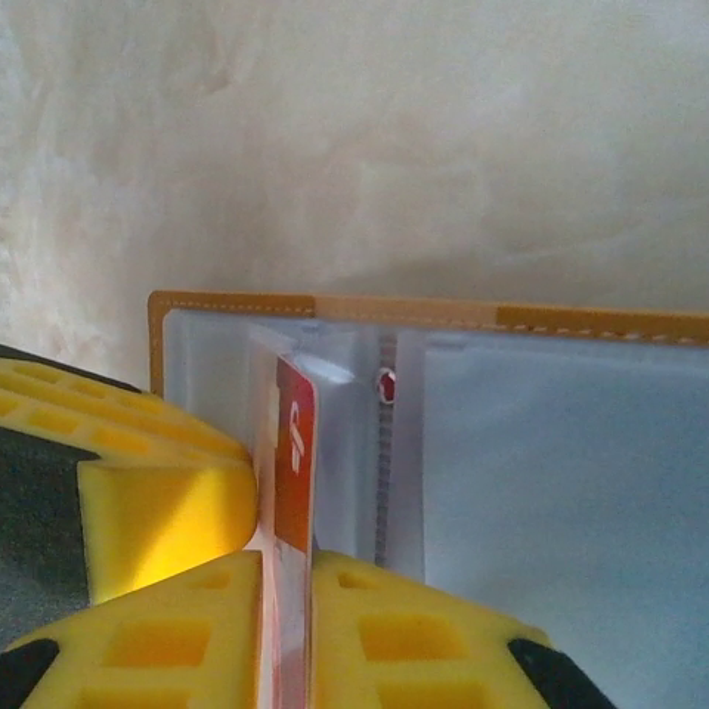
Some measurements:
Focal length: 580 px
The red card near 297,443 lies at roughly 0.09 m from the camera.
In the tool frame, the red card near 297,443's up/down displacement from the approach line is 0.02 m up.
